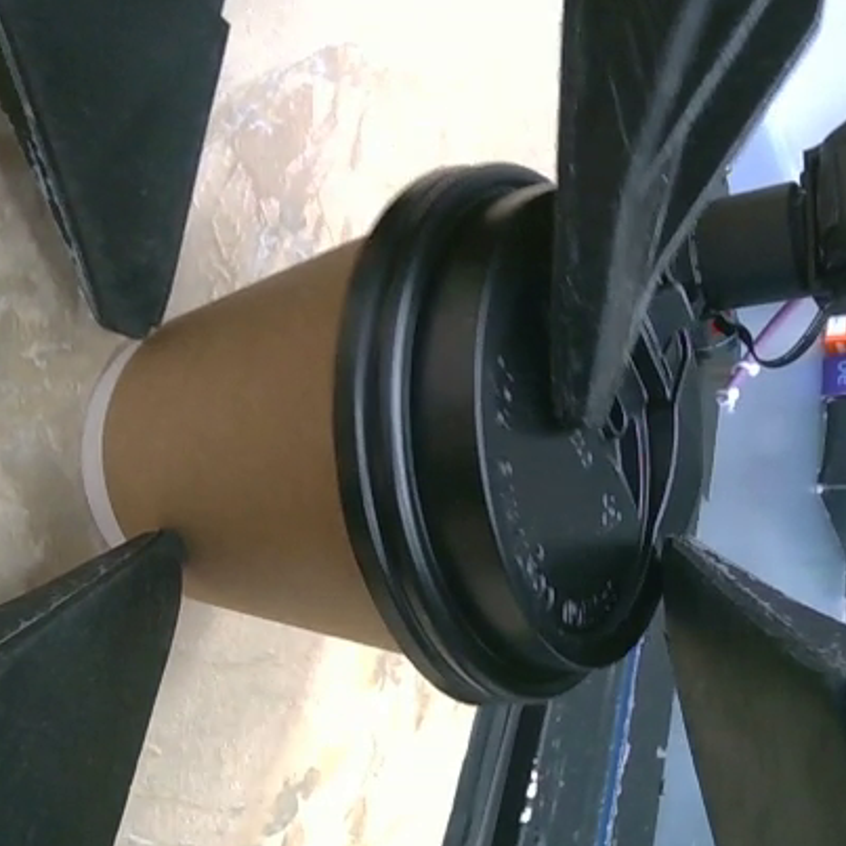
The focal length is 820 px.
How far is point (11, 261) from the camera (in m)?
0.157
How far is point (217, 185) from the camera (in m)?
0.201
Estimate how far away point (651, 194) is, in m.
0.106
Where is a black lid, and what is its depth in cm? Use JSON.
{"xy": [504, 527], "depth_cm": 10.8}
